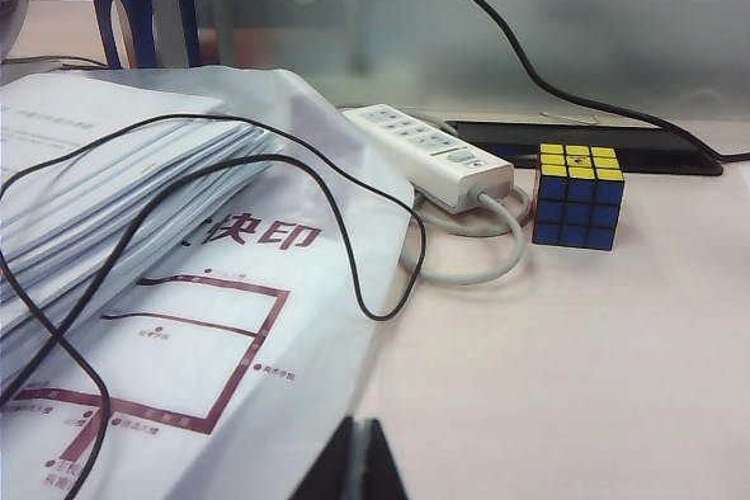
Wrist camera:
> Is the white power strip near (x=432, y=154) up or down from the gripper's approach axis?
Down.
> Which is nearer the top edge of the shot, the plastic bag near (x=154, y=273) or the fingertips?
The plastic bag near (x=154, y=273).
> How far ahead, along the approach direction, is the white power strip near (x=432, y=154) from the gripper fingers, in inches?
~14.3 inches.
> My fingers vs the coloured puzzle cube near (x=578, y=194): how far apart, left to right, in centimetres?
12.0 centimetres right.
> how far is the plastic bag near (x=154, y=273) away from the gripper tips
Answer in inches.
~11.3 inches.
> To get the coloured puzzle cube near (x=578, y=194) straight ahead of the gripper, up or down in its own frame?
Down.
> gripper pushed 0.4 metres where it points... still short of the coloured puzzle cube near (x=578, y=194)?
No.
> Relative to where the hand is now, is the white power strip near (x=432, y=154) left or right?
Right.
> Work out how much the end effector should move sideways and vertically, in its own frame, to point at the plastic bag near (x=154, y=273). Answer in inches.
5.8 inches left, 4.9 inches down.
